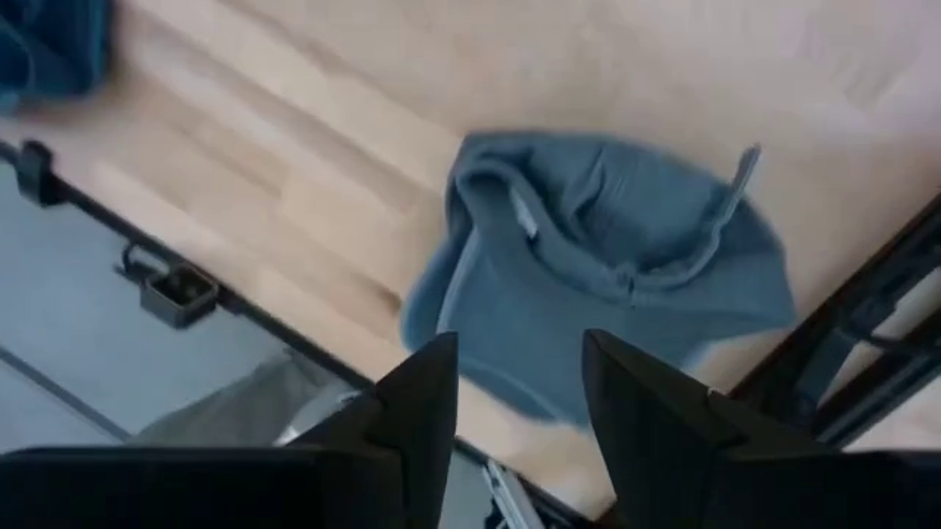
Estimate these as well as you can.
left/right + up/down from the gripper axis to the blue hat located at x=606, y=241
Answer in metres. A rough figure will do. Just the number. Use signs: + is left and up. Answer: (-0.08, -0.04)
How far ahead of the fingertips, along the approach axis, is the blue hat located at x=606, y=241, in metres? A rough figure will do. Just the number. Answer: 0.21
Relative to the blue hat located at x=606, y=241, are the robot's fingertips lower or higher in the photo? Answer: lower
